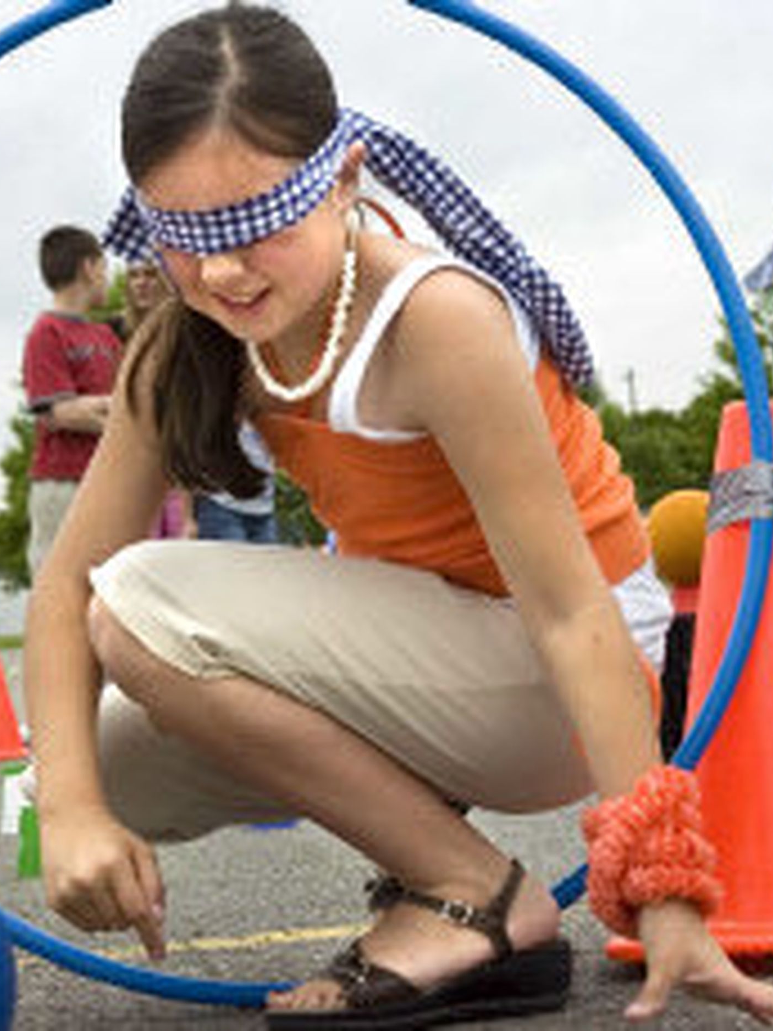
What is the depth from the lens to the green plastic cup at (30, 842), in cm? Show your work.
Edge pixels: (28, 805), (28, 879)
Physical span parallel to the image plane ≈ 16.3 cm
Apparent span = 879 - 805 = 74 px
Focal length ≈ 1860 px
Distance = focal length * physical span / apparent span = 1860 * 16.3 / 74 = 409.7 cm
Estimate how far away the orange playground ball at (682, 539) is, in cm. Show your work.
Edge pixels: (684, 489), (674, 588)
Physical span parallel to the image plane ≈ 22.8 cm
Apparent span = sqrt((684 - 674)^2 + (588 - 489)^2) = 100 px
Distance = focal length * physical span / apparent span = 1860 * 22.8 / 100 = 424.1 cm
